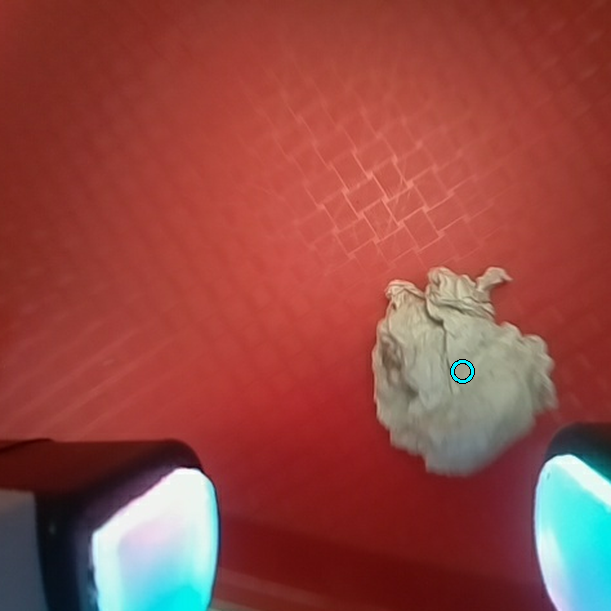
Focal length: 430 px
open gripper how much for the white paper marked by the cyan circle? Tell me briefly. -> Roughly 46 mm.
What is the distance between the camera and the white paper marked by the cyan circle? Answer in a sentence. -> I'd say 102 mm.
